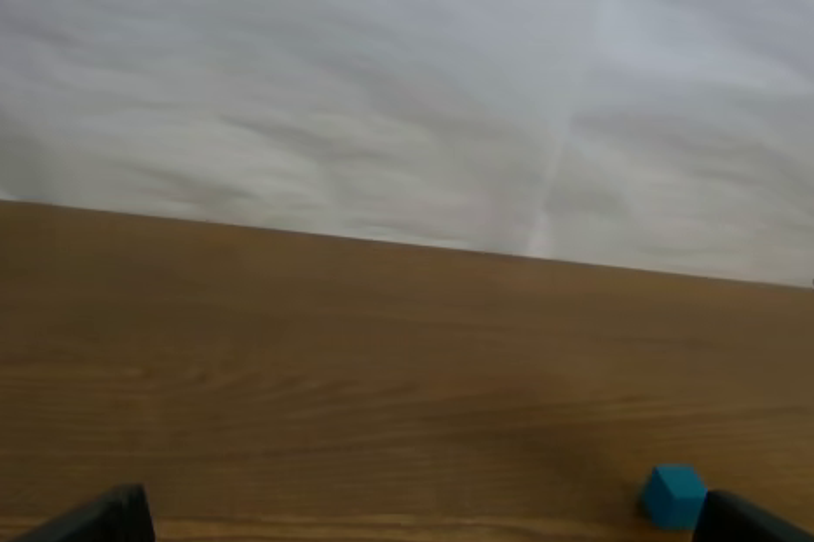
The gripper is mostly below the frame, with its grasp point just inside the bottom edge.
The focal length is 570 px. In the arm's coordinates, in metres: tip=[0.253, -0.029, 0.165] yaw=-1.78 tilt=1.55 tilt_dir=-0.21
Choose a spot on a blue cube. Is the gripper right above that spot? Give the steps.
Blue cube: pixel (671, 497)
Spot straight below the gripper: below the image
Offset right in the image ≈ 0.167 m
Offset up in the image ≈ 0.183 m
Image right, in the arm's axes = (cos(yaw), sin(yaw)) = (cos(-1.78), sin(-1.78)) = (-0.208, -0.978)
Image up, in the arm's axes = (-sin(yaw), cos(yaw)) = (0.978, -0.208)
Move = offset right * image right + offset up * image up = 0.167 * (-0.208, -0.978) + 0.183 * (0.978, -0.208) = (0.144, -0.201) m
Goal = tip + move = (0.253, -0.029) + (0.144, -0.201) = (0.397, -0.230) m
Length of the move = sqrt(0.144^2 + (-0.201)^2) = 0.247 m
Lined up (within 0.02 m)? 0.247 >= 0.02, so no
